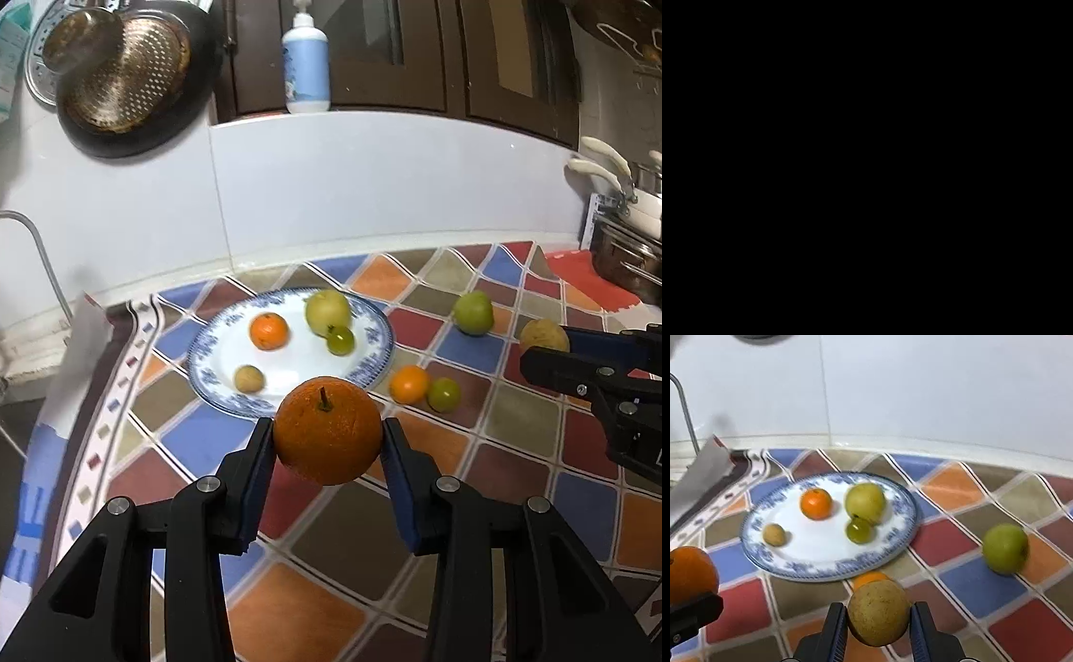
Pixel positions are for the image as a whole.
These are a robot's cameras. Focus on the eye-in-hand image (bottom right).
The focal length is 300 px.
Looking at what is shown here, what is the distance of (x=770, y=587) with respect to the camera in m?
0.275

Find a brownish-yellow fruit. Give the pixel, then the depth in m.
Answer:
[878,612], 0.104 m

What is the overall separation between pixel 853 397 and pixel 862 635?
38.3cm

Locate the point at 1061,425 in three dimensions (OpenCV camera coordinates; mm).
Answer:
(263, -110, 345)

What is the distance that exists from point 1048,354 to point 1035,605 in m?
0.310

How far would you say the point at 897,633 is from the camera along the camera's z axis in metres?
0.104

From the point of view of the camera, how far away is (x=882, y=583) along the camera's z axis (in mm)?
114

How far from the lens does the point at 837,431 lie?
0.465m

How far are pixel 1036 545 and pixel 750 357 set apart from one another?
509mm

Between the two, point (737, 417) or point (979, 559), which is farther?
point (737, 417)

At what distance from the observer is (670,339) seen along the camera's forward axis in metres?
0.447

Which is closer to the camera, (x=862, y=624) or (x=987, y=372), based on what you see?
(x=862, y=624)

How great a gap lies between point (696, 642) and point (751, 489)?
0.286m

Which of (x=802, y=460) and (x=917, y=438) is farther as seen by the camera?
(x=802, y=460)

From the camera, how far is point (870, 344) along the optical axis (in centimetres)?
37.5

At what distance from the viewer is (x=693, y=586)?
0.452 feet

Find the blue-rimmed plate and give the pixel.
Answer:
[778, 565]

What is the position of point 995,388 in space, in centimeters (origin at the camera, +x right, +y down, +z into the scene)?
(16.3, -15.2, 35.5)

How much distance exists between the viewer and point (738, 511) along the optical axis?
1.325 feet
